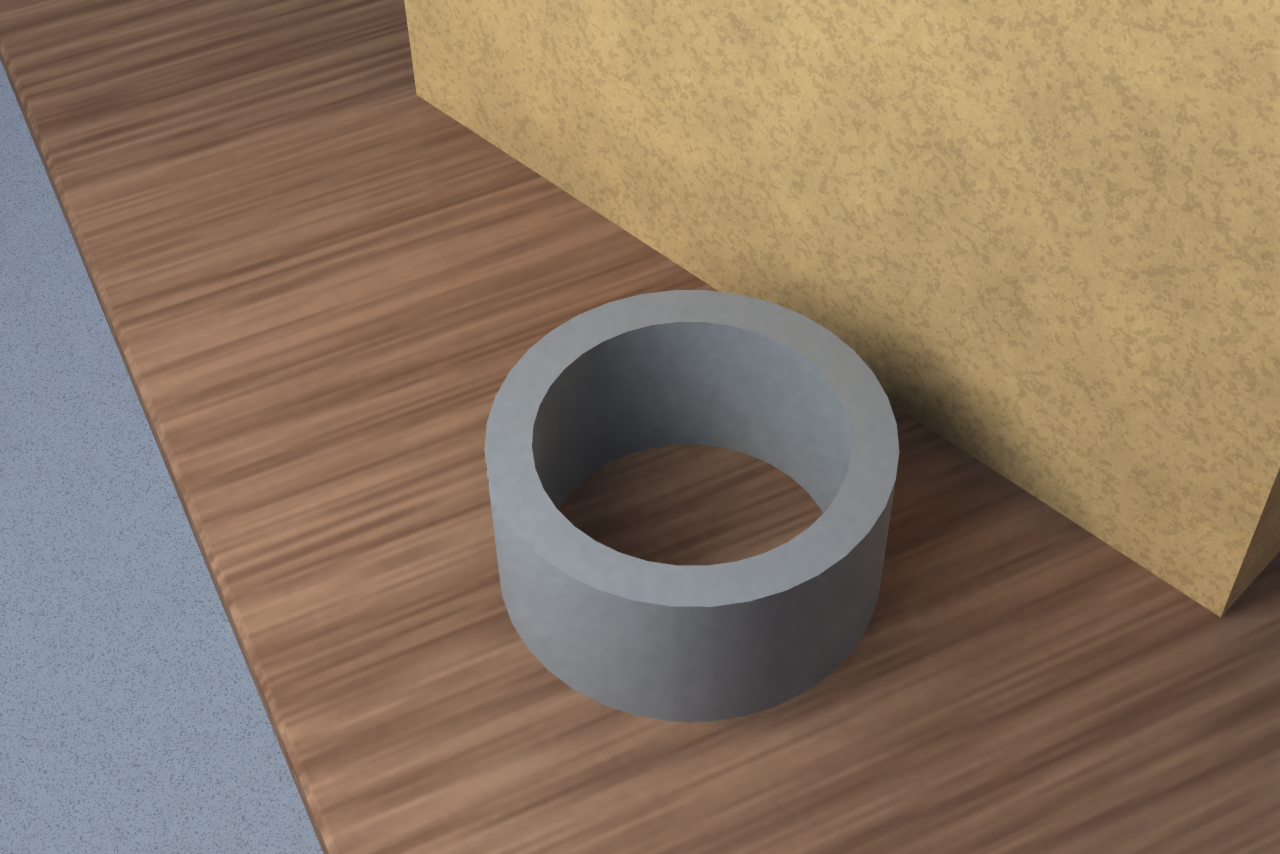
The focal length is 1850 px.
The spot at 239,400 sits 51 centimeters from the camera.
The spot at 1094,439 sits 46 centimeters from the camera.
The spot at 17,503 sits 126 centimeters from the camera.
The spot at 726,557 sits 48 centimeters from the camera.
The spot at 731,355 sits 47 centimeters from the camera.
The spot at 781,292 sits 52 centimeters from the camera.
